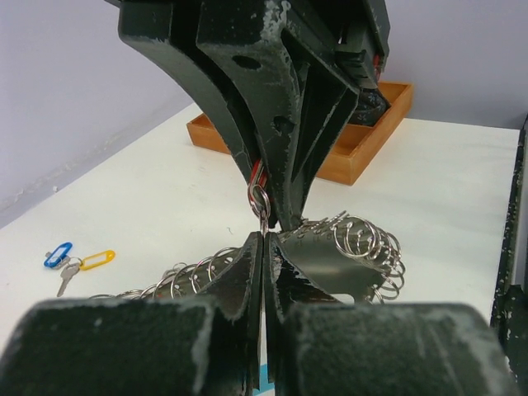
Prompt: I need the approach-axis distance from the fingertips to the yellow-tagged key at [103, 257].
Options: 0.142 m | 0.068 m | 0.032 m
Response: 0.142 m

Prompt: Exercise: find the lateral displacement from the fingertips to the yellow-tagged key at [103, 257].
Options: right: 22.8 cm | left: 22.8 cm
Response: left: 22.8 cm

